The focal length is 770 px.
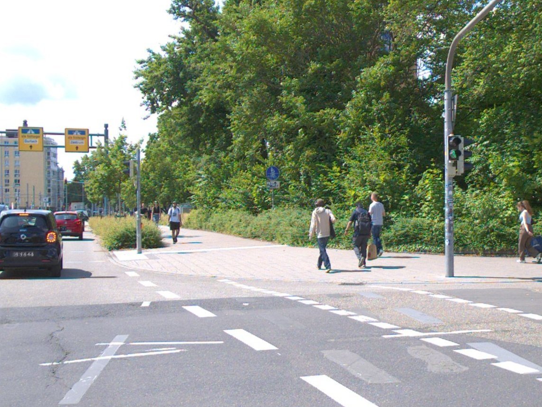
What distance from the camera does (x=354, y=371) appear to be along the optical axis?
7032 millimetres

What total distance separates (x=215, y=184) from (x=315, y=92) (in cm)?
1732

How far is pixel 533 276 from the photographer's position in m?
17.4

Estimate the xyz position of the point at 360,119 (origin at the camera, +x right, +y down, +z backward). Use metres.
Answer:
(3.32, -3.00, -28.45)

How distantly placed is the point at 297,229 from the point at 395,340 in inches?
757

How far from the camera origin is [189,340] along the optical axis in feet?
29.3

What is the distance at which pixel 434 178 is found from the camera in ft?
92.5

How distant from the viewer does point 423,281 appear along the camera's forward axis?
16.8 metres

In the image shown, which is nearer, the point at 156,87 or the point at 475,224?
the point at 475,224

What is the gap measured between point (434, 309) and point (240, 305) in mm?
3121

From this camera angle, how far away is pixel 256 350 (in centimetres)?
816

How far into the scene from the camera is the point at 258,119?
35.1m

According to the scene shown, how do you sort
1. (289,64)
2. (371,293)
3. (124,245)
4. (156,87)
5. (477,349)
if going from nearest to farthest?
1. (477,349)
2. (371,293)
3. (124,245)
4. (289,64)
5. (156,87)

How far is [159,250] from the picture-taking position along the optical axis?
28749 mm

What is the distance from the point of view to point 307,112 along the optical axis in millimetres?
33155

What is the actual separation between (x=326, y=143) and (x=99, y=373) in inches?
923

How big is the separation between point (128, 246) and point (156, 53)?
23.2 metres

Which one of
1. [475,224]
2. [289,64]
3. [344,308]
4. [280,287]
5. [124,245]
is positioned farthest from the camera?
[289,64]

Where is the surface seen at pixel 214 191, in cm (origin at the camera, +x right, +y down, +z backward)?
(-341, -68, -4732)

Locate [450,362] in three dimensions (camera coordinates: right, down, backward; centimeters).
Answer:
(174, 148, -736)

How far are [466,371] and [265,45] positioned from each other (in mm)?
27866

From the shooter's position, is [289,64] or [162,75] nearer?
[289,64]

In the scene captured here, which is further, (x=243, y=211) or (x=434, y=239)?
(x=243, y=211)
